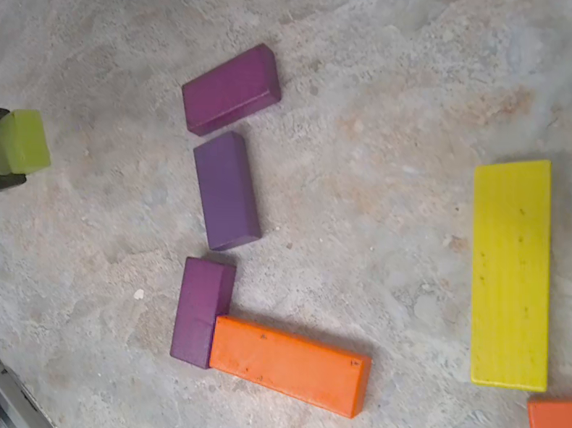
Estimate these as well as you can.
Check whether the width of the purple block @ (236, 90) is under 44mm. Return a boolean.

true

Along its longest axis, how long is the purple block @ (236, 90)?

Looks like 64mm.

Could you tell me the width of the long orange block @ (313, 373)?

It's about 29mm across.

From end to end, how long is the long orange block @ (313, 373)?

I'd put the long orange block @ (313, 373) at 91mm.

